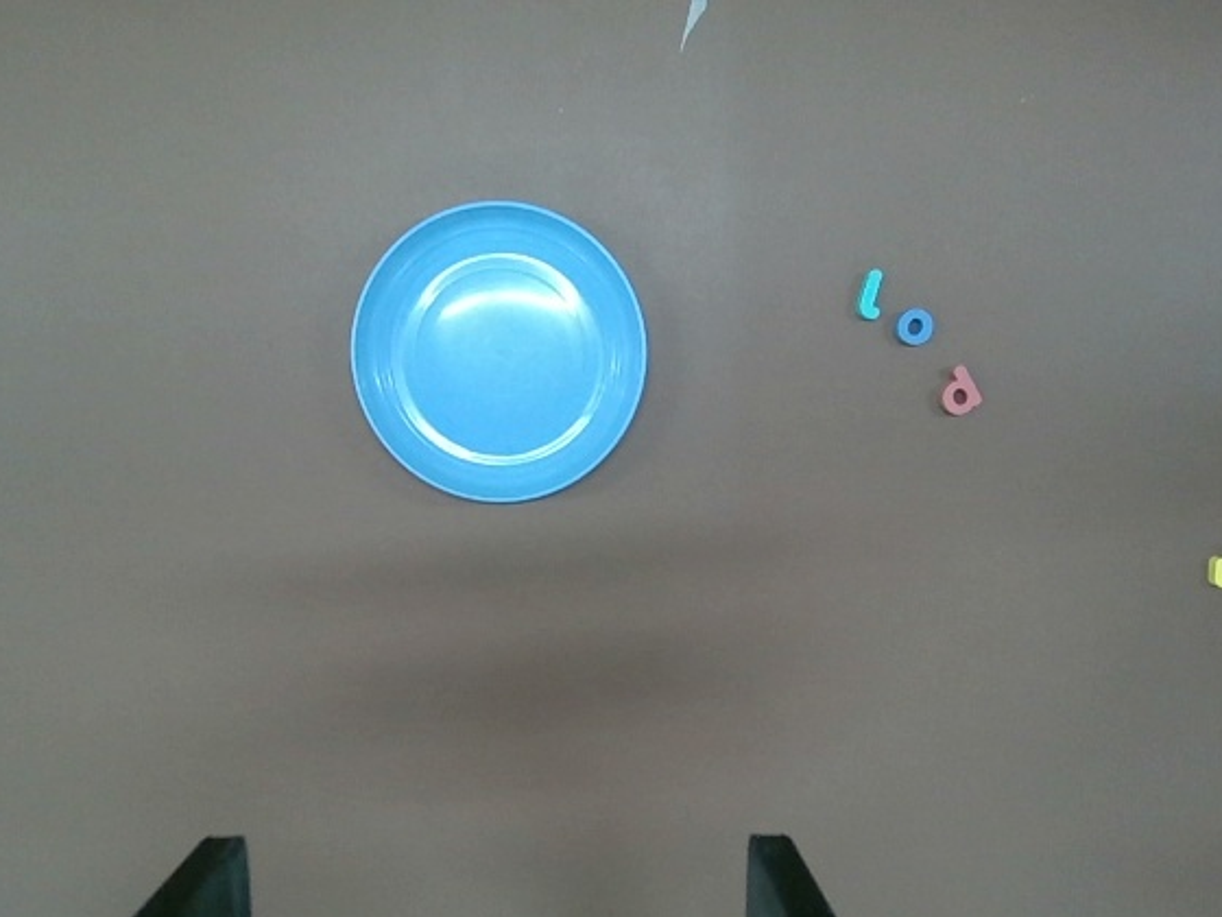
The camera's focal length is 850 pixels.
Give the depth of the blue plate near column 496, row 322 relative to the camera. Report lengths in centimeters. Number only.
58.1
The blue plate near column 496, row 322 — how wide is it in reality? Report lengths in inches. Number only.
7.7
